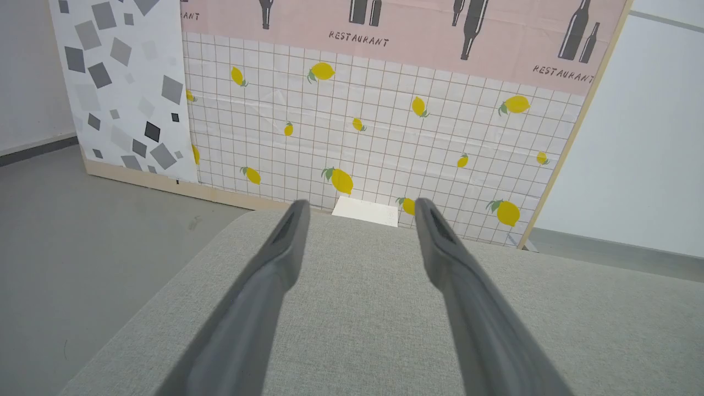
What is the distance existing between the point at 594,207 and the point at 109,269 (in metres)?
1.615

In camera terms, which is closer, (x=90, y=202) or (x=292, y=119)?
(x=292, y=119)

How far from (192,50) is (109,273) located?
685 mm

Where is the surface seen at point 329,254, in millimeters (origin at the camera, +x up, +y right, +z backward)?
(-88, -29, -361)

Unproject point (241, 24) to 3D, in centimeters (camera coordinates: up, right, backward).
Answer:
(47.6, -31.5, -76.9)

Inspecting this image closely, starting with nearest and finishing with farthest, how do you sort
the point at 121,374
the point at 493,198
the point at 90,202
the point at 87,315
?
the point at 121,374 → the point at 87,315 → the point at 493,198 → the point at 90,202

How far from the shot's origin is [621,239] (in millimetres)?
1030

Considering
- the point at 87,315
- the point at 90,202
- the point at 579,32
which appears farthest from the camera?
the point at 90,202

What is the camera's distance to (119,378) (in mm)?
211

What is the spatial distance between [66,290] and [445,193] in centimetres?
107.6

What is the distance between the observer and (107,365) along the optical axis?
22.1 cm

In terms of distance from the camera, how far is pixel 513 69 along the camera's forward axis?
28.09 inches

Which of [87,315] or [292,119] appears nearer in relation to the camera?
[87,315]

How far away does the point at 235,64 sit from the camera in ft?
2.687

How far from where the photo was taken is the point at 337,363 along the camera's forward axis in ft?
0.754

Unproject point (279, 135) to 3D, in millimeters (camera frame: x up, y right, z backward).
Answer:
(179, -235, -893)

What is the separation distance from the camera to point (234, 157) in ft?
3.130

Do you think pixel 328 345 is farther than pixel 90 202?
No

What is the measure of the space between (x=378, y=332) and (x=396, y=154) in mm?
662

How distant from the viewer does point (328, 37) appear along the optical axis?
751 mm

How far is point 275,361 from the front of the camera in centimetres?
22.8

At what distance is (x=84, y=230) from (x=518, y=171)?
54.01 inches

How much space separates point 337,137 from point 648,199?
117.0 cm
